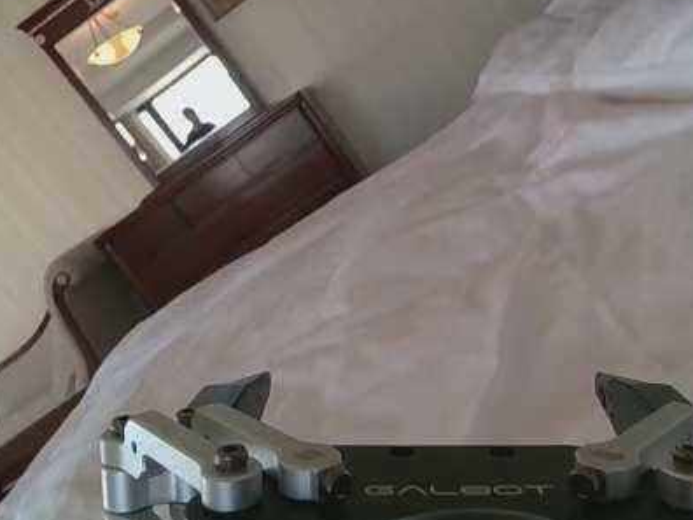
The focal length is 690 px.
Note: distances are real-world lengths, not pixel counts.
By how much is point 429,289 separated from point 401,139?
9.262ft

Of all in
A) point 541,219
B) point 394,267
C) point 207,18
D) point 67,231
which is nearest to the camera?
point 541,219

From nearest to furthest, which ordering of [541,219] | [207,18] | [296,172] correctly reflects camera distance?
[541,219], [296,172], [207,18]

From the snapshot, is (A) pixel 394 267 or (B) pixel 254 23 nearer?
(A) pixel 394 267

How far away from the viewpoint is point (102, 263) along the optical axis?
316.0 centimetres

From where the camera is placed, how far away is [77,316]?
9.833 feet

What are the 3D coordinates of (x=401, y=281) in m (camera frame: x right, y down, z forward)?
(0.059, 0.022, 0.729)

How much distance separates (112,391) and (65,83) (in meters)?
2.601

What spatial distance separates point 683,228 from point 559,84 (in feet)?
1.987

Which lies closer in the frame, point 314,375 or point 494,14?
point 314,375

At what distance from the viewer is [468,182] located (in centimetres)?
88.0

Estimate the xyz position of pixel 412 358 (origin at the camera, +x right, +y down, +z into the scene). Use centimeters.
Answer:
(5.6, 8.3, 58.2)

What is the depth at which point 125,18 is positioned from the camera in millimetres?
3272

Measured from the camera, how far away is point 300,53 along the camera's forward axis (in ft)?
10.910

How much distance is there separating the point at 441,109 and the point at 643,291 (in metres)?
3.037

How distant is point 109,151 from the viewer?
348.4cm

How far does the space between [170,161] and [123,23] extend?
683 millimetres

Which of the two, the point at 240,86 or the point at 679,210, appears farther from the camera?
the point at 240,86

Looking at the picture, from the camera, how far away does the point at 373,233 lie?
94.1cm

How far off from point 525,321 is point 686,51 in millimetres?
330

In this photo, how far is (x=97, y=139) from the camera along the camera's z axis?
136.61 inches

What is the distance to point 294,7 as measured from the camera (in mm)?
3267

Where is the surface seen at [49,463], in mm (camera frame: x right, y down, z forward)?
(-455, 313, 1107)
